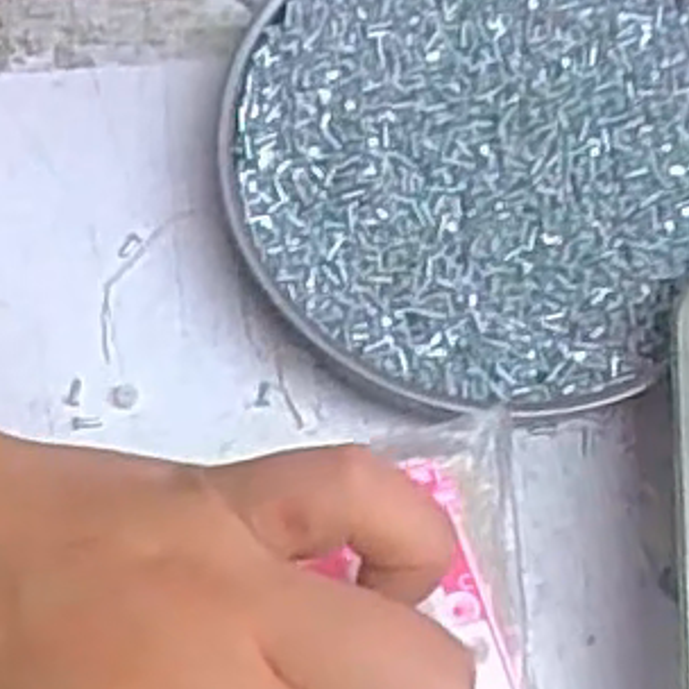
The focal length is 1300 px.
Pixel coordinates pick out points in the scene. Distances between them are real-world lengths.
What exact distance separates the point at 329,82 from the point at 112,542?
0.161 metres

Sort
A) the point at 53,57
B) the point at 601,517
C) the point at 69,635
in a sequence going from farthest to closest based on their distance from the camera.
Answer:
the point at 53,57 > the point at 601,517 > the point at 69,635

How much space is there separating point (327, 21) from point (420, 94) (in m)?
0.030

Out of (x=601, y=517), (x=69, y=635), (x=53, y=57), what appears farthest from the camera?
(x=53, y=57)

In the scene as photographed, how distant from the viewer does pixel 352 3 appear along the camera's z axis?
0.339 metres

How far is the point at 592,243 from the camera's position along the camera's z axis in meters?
0.329

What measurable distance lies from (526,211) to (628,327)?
0.039m

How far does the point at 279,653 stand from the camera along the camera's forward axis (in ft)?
0.652

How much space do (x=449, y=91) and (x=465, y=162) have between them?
0.019 metres

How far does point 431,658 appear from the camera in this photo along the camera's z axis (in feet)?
0.669

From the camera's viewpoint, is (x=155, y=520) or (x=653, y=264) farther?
(x=653, y=264)

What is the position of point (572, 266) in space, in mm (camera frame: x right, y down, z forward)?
(56, -19, 327)

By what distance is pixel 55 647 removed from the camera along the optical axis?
0.190 meters

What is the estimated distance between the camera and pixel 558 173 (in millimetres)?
335

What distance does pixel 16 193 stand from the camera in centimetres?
33.8

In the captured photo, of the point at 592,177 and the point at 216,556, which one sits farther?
the point at 592,177

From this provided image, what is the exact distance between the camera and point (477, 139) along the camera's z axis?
338 millimetres

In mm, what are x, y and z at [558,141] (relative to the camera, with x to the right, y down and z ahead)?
(54, -51, 338)

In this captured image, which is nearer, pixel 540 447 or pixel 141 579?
pixel 141 579

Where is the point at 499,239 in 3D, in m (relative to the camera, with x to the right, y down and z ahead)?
(0.038, -0.026, 0.330)

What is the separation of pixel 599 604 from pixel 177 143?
160mm

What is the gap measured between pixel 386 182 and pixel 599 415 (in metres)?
0.079

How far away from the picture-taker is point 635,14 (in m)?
0.345
